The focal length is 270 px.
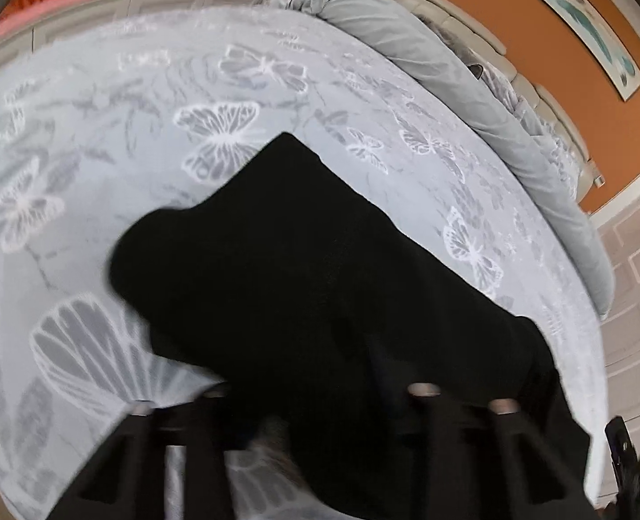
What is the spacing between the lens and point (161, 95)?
185 mm

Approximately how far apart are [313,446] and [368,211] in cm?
16.0

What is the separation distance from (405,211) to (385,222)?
6.0 cm

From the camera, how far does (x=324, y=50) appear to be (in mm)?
438

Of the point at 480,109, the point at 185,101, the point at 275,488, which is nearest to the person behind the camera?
the point at 275,488

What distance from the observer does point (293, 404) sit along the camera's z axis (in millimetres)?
116

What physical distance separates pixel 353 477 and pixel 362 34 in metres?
1.034

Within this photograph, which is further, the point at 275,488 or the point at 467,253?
the point at 467,253

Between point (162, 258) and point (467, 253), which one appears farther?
point (467, 253)

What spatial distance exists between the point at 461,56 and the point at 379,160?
1.095 meters

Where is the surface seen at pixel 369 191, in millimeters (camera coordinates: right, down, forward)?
(44, -62, 240)

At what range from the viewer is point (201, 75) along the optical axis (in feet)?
0.732

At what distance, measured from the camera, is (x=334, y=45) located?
50.5cm

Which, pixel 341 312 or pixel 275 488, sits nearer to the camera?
pixel 275 488

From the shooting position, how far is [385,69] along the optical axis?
578 mm

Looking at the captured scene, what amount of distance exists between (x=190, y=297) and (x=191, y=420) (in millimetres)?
66

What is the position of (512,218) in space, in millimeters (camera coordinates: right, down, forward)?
(381, -86, 442)

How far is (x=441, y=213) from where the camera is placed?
29.0 centimetres

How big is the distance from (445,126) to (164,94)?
1.878 ft

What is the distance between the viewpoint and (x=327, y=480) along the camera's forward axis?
102 millimetres

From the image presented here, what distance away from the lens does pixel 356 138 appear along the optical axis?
0.281 meters

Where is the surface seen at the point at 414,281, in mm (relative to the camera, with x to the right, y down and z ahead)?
(68, 16, 190)

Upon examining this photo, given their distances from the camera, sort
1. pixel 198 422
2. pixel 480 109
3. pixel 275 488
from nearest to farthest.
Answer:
pixel 198 422
pixel 275 488
pixel 480 109
